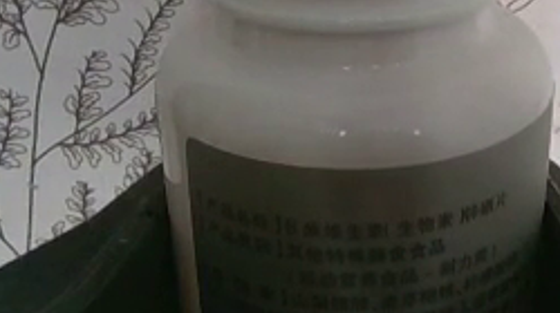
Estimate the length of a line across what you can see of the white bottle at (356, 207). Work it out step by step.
Physical span ~ 4.5 cm
Opposite edges: (171, 207), (540, 207)
Span in pixels = 540 - 171 = 369 px
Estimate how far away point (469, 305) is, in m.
0.102
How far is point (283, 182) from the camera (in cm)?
9.3
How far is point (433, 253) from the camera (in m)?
0.097
